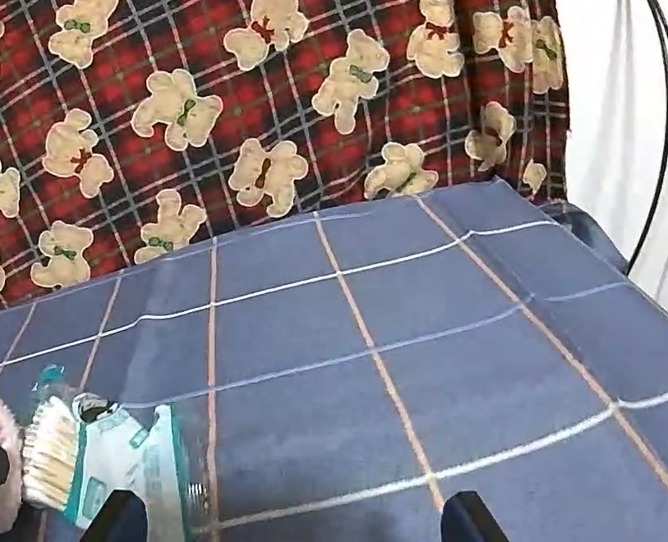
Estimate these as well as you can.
Need depth of the swab bag at column 112, row 457 from the camera. [mm] Answer in a sentence.
In camera coordinates, the swab bag at column 112, row 457 has a depth of 177 millimeters.
Depth estimate for the red plaid teddy-bear cover at column 121, row 47, please. [mm] Answer in a sentence.
The camera sees the red plaid teddy-bear cover at column 121, row 47 at a depth of 349 millimeters.
Farther one, the spot at column 334, row 462 or the spot at column 555, row 104? Answer in a sentence.
Of the spot at column 334, row 462 and the spot at column 555, row 104, the more remote from the camera is the spot at column 555, row 104.
In terms of distance to the camera, which is greater: the spot at column 156, row 529 or the spot at column 475, row 420? Answer in a sentence.
Of the spot at column 156, row 529 and the spot at column 475, row 420, the one farther from the camera is the spot at column 475, row 420.
How far back from the lens is the spot at column 296, row 6 (mm)? Answer in a sentence.
From the lens, the spot at column 296, row 6 is about 363 millimeters away.
So how far away from us is the spot at column 198, row 206 in this picture (mm)? Answer in a sentence.
The estimated depth of the spot at column 198, row 206 from the camera is 425 millimeters.
Report the depth value at the spot at column 490, row 489. [mm] Answer in a sentence.
From where the picture was taken, the spot at column 490, row 489 is about 175 millimeters away.
